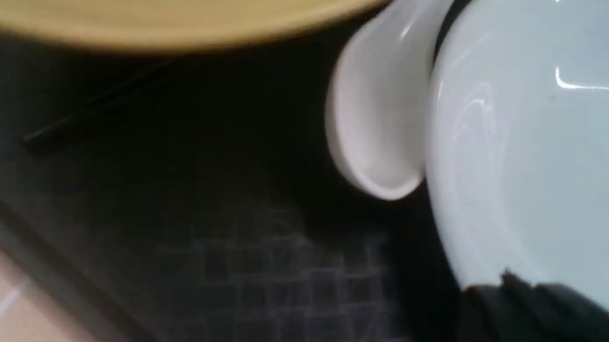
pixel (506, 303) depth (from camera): 10.6 cm
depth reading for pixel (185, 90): 25.5 cm
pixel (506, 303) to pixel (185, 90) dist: 16.8 cm
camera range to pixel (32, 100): 24.9 cm
